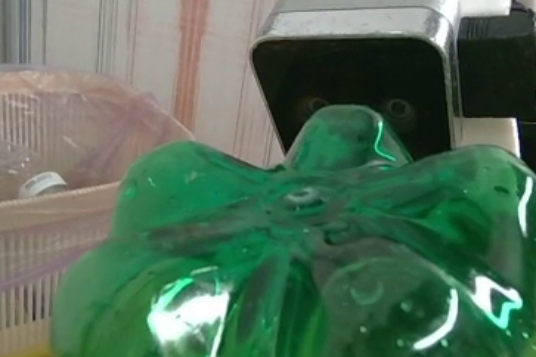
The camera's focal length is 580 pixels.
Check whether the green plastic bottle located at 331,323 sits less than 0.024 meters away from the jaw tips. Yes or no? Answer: no
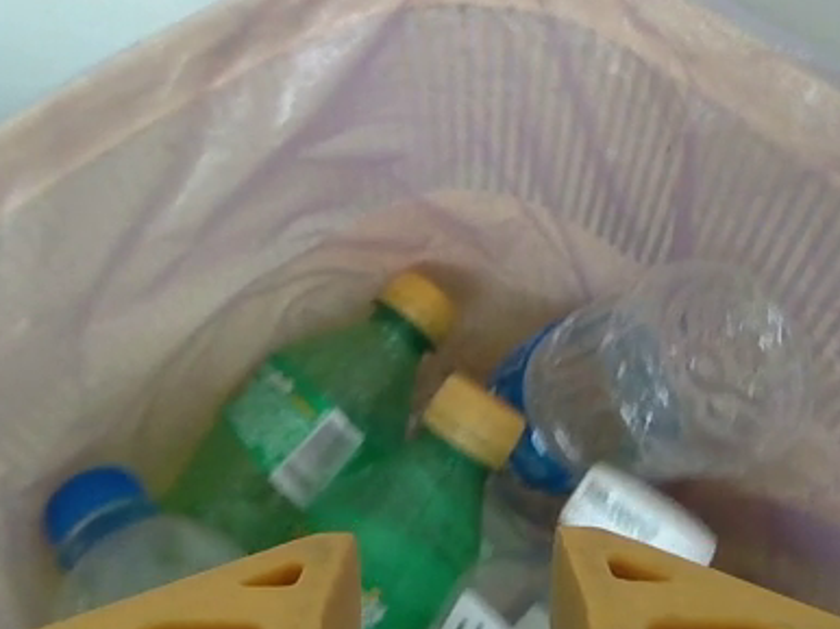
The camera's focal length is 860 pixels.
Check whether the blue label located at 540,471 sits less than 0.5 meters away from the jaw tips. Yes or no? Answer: yes
